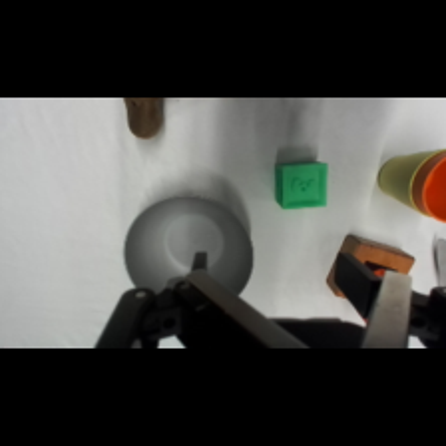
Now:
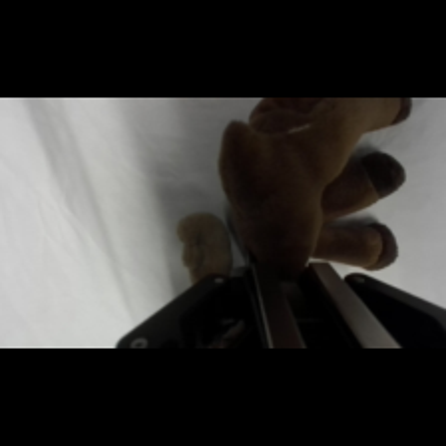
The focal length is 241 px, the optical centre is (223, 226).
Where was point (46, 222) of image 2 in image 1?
out of view
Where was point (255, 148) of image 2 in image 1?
out of view
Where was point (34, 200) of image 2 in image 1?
out of view
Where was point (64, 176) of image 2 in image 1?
out of view
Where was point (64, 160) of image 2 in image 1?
out of view
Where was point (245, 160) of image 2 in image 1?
out of view
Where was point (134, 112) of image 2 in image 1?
out of view
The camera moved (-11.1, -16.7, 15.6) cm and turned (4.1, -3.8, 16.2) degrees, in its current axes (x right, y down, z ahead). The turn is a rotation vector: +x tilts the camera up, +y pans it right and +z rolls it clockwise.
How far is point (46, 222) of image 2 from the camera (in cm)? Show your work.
Same point in image 1: out of view, so can't triangulate
Depth ≈ 17.4 cm
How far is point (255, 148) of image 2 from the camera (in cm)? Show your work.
Same point in image 1: out of view, so can't triangulate
Depth ≈ 11.9 cm
